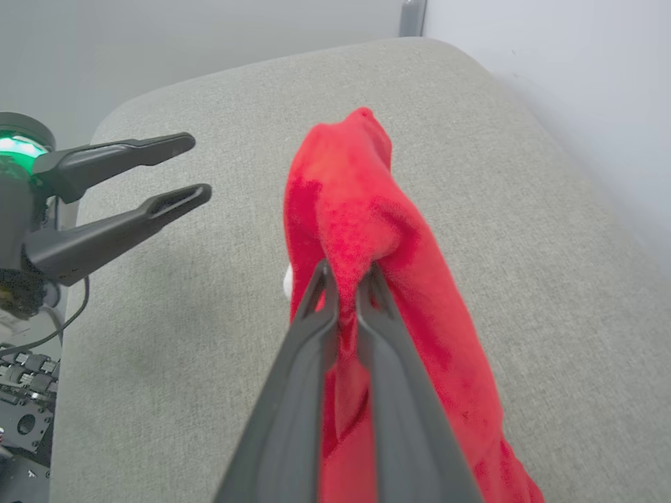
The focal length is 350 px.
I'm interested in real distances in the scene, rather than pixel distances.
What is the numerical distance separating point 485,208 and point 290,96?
0.26 metres

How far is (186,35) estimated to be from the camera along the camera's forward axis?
0.71m

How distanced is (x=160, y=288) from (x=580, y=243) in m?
0.36

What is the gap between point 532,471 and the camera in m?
0.20

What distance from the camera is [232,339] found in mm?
254

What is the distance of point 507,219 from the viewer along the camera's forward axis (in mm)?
298

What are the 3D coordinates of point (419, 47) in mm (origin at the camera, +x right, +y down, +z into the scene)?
(119, -291, 473)

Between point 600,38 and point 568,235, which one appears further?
point 600,38

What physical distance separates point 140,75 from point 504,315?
87.8 centimetres

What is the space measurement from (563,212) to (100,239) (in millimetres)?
355

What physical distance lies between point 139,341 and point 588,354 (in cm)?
33.6

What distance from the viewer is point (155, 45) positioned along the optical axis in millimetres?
715

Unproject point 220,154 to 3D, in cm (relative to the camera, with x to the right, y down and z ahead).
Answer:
(-12.1, -10.2, 36.0)

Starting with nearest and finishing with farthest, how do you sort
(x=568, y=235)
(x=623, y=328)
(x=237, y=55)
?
(x=623, y=328)
(x=568, y=235)
(x=237, y=55)

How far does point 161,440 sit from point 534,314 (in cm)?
27.9

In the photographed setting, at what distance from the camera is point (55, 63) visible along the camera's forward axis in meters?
0.66

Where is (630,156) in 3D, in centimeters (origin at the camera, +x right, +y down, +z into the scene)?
(36.8, -11.9, 40.4)

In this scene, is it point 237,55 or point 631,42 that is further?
point 237,55

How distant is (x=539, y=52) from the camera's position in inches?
19.63

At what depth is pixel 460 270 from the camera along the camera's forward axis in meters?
0.27

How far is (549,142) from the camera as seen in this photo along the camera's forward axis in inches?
14.29

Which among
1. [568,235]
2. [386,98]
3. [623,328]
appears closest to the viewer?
[623,328]

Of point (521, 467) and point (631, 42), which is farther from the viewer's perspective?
point (631, 42)
